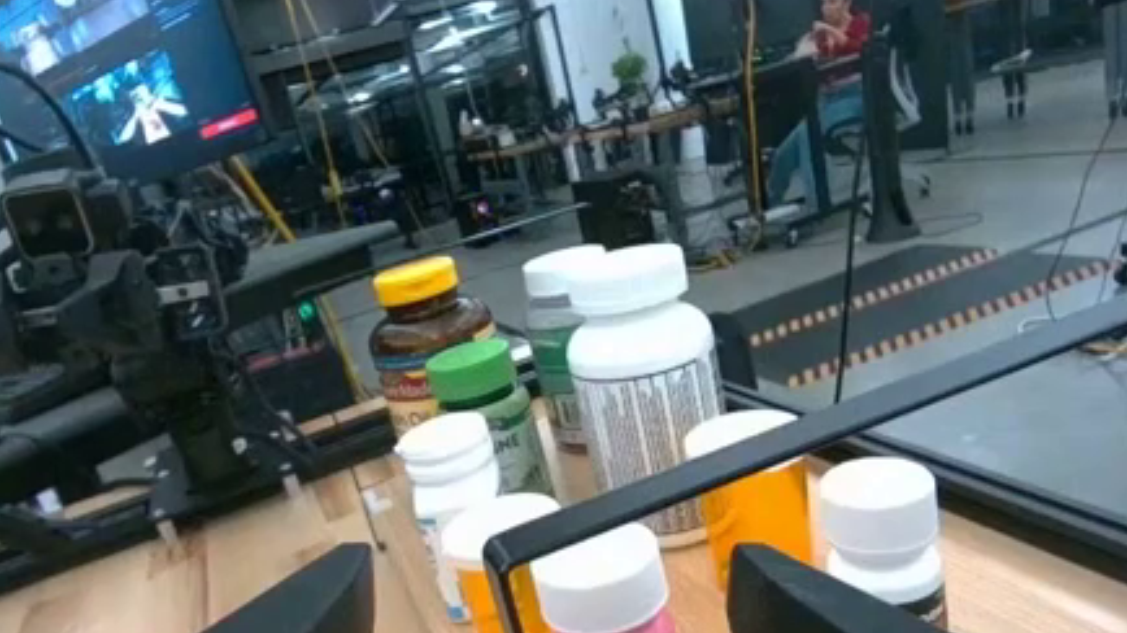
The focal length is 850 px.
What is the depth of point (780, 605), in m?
0.092
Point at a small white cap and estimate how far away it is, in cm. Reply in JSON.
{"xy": [879, 491], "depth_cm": 25.7}
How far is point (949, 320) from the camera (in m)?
2.895
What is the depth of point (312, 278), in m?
1.150
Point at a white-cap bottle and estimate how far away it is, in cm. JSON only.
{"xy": [640, 346], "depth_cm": 35.0}
